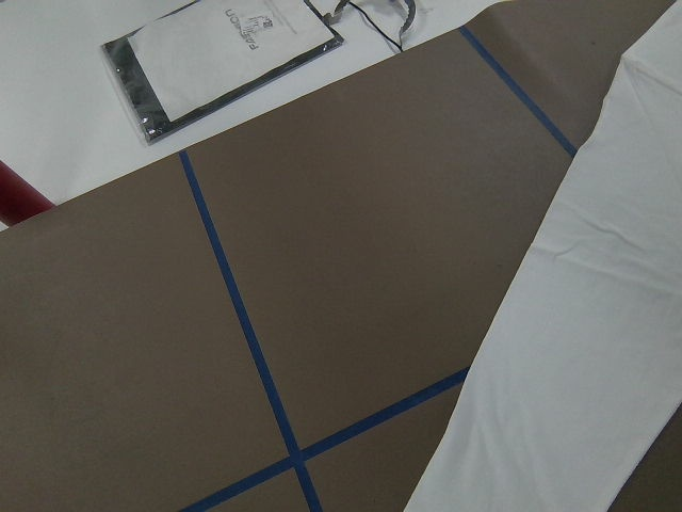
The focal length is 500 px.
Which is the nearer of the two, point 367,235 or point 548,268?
point 548,268

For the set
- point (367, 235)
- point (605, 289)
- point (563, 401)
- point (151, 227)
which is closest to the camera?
point (563, 401)

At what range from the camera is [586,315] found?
1.538 feet

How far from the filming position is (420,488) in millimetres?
425

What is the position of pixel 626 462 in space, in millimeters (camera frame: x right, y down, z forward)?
(237, 170, 411)

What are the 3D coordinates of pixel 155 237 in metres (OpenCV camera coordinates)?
(-0.217, -0.025, 0.577)

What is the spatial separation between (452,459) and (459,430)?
25 mm

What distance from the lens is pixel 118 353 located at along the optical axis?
51.9cm

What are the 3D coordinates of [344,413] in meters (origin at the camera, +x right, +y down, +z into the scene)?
(0.003, 0.144, 0.461)

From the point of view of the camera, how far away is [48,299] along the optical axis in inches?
22.04

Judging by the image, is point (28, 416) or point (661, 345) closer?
point (661, 345)

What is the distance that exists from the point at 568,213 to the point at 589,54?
0.766 ft

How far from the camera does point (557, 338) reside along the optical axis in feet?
1.520

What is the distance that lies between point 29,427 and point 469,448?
1.412ft

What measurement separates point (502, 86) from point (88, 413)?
0.588 metres

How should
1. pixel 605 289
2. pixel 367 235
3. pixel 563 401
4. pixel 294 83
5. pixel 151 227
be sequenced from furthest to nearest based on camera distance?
1. pixel 294 83
2. pixel 151 227
3. pixel 367 235
4. pixel 605 289
5. pixel 563 401

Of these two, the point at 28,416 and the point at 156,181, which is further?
the point at 156,181

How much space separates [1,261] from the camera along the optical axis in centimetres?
59.1

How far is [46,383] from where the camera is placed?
1.688 feet

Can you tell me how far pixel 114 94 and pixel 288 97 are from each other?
307mm

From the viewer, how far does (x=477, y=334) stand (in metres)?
0.476

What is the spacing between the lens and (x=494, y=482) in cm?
41.8

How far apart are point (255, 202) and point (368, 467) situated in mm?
314
